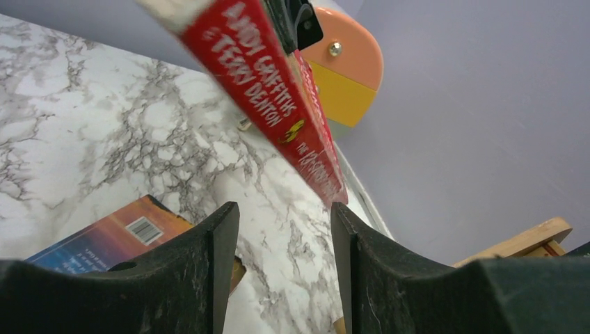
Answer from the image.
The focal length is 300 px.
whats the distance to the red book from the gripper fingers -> 10.7 cm.
